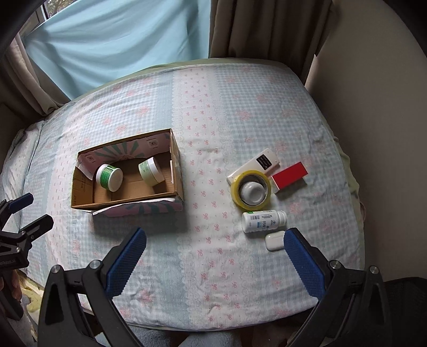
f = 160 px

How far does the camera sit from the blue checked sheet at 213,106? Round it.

About 52 cm

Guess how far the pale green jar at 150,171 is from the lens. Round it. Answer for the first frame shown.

About 37 cm

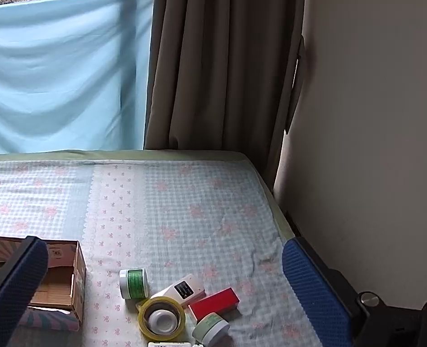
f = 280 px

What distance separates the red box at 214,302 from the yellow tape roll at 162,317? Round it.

About 10 cm

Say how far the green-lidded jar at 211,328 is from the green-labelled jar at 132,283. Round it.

About 17 cm

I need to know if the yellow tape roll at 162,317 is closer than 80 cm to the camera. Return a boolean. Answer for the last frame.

True

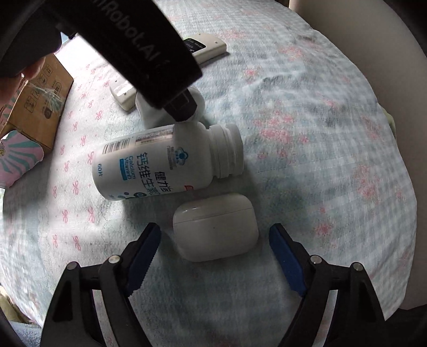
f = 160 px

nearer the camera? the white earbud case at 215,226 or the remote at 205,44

The white earbud case

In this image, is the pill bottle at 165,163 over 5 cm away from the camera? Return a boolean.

True

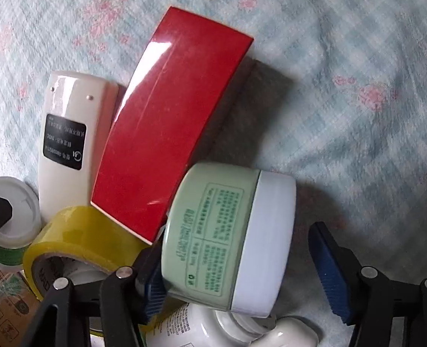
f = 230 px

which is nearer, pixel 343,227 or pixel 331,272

Pixel 331,272

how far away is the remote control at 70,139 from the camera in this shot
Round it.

About 11 cm

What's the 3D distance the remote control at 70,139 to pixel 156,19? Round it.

About 9 cm

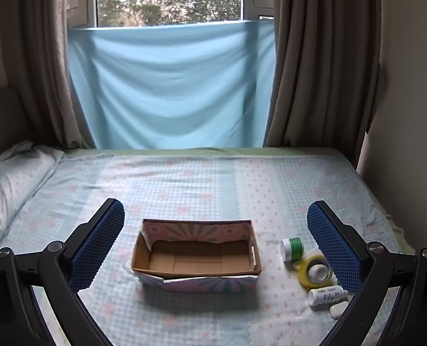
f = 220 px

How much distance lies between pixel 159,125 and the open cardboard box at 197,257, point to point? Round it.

About 82 cm

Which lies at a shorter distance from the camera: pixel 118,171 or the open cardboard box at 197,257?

The open cardboard box at 197,257

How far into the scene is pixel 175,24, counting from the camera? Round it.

About 91 cm

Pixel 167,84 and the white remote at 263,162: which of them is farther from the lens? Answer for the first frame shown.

Pixel 167,84

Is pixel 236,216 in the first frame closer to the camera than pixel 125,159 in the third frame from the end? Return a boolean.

False

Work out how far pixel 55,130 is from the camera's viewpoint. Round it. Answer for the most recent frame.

About 106 cm

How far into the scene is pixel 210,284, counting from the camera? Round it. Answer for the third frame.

About 11 cm

